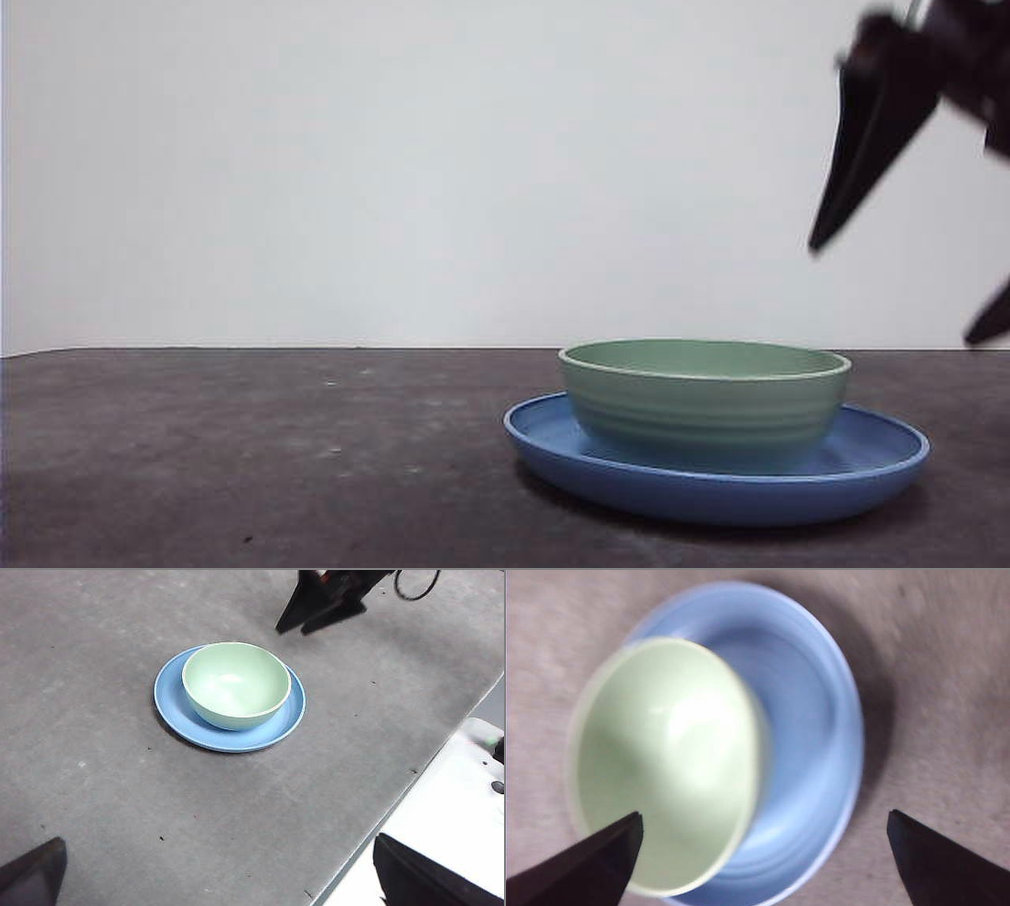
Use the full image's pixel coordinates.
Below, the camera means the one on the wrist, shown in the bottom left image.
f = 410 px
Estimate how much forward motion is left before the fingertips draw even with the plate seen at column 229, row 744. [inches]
14.7 in
